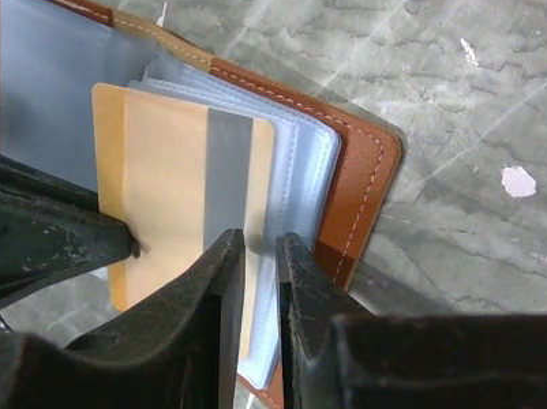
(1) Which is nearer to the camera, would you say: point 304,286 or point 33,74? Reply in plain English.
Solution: It's point 304,286.
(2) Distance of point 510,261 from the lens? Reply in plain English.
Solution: I'd estimate 120 millimetres.
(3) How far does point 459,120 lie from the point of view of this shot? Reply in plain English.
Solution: Somewhere near 119 millimetres.
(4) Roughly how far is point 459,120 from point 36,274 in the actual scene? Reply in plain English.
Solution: My estimate is 127 millimetres.
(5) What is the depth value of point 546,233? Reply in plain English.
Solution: Its depth is about 114 millimetres.
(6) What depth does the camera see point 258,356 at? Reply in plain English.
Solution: Maybe 174 millimetres.
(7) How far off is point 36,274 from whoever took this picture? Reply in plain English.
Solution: Point 36,274 sits about 162 millimetres away.
